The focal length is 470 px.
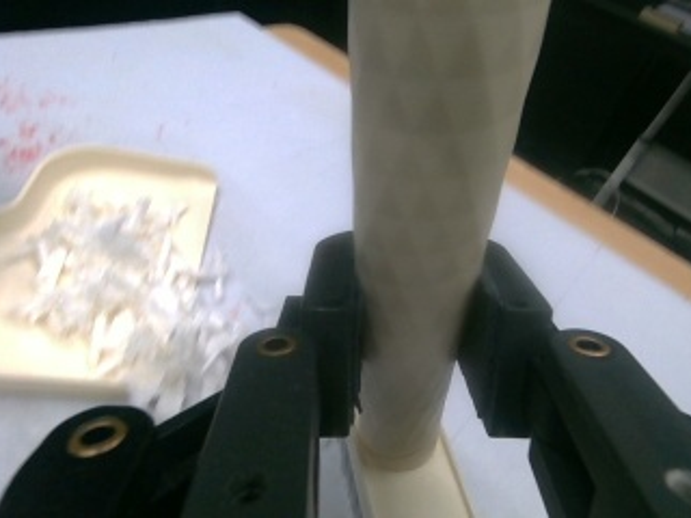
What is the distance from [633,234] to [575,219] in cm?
6.6

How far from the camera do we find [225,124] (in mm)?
417

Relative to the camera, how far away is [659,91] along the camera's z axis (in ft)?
4.32

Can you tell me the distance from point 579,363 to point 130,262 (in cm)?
27.3

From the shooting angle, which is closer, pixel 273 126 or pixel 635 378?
pixel 635 378

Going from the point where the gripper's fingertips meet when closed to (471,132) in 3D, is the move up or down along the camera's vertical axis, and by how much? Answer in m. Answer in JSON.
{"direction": "up", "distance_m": 0.024}

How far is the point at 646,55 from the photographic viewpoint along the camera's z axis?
1318 millimetres

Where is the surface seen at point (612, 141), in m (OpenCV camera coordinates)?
(0.870, -0.384, 1.481)

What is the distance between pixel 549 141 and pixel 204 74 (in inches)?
60.52

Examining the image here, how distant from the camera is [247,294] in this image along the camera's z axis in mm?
288

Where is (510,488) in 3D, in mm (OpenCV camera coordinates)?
(84, 117, 235)

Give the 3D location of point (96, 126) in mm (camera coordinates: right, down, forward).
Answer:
(-194, -104, 374)

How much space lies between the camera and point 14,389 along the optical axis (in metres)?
0.22

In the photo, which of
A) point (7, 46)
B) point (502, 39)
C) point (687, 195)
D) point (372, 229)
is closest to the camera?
point (502, 39)

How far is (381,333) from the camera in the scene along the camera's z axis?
3.55 inches

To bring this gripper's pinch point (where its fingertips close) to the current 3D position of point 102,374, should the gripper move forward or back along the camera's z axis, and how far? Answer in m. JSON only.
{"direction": "forward", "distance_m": 0.121}

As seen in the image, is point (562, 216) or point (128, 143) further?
point (562, 216)

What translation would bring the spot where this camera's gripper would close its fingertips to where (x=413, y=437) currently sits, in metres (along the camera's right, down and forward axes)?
(0.003, 0.040, 0.009)

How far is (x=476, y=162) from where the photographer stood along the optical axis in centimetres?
6.6

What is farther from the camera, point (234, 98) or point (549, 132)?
point (549, 132)

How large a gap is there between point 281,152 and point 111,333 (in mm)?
213

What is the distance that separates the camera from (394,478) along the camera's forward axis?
0.14 m

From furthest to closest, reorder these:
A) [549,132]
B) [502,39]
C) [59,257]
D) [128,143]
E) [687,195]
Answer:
1. [549,132]
2. [687,195]
3. [128,143]
4. [59,257]
5. [502,39]

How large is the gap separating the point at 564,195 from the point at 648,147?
46.81 inches

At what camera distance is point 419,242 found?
0.07 m

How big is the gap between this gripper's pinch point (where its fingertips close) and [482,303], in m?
0.03

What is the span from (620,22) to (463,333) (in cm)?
115.5
